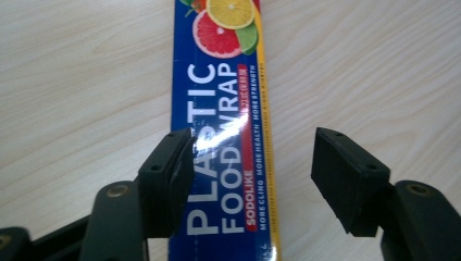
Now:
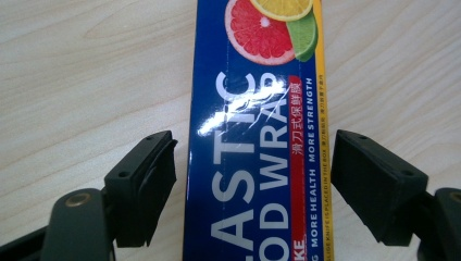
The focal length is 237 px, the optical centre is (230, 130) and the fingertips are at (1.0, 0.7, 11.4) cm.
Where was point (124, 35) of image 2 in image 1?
[124, 49]
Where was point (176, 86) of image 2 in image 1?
[164, 85]
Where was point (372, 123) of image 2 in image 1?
[322, 106]
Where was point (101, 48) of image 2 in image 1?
[107, 59]
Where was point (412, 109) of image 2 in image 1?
[354, 94]
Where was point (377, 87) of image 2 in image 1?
[325, 78]
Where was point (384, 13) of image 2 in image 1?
[327, 22]
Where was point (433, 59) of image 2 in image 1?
[369, 55]
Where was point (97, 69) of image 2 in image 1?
[104, 74]
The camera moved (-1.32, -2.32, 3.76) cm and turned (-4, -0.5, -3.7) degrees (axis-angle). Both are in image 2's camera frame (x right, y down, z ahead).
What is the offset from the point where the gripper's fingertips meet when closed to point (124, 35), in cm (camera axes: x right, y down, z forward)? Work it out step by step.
In image 1: (124, 49)
Lens distortion: small
Corrected for the turn = (124, 49) rotated by (4, 0.5, 3.7) degrees = (130, 24)
Shift in y = 24 − 35 = -11 px
Pixels from centre = 24 − 130 = -106 px
Depth = (focal length × move down − pixels from centre × move ahead) ÷ shift = (237 × (-2.32) − (-106) × 3.76) ÷ (-11) = (-549.84 − (-398.56)) ÷ (-11) = -151.28 ÷ (-11) = 13.8 cm
Right of the camera = (x − centre x) × depth ÷ focal length = (124 − 230) × 13.8 ÷ 237 = -6.2 cm
Down from the camera = (y − centre y) × depth ÷ focal length = (35 − 130) × 13.8 ÷ 237 = -5.5 cm
From the fingertips = (right, down, depth) − fingertips = (-6.2, -5.5, 13.8) − (1.0, 0.7, 11.4) = (-7.2, -6.2, 2.4) cm
Between the fingers? no
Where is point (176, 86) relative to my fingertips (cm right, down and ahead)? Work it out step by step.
In image 1: (164, 85)
Lens distortion: small
Corrected for the turn = (164, 85) rotated by (4, 0.5, 3.7) degrees = (169, 64)
Shift in y = 64 − 86 = -22 px
Pixels from centre = 64 − 130 = -66 px
Depth = (focal length × move down − pixels from centre × move ahead) ÷ shift = (237 × (-2.32) − (-66) × 3.76) ÷ (-22) = (-549.84 − (-248.16)) ÷ (-22) = -301.68 ÷ (-22) = 13.7 cm
Right of the camera = (x − centre x) × depth ÷ focal length = (176 − 230) × 13.7 ÷ 237 = -3.1 cm
Down from the camera = (y − centre y) × depth ÷ focal length = (86 − 130) × 13.7 ÷ 237 = -2.5 cm
From the fingertips = (right, down, depth) − fingertips = (-3.1, -2.5, 13.7) − (1.0, 0.7, 11.4) = (-4.1, -3.2, 2.3) cm
Between the fingers? no
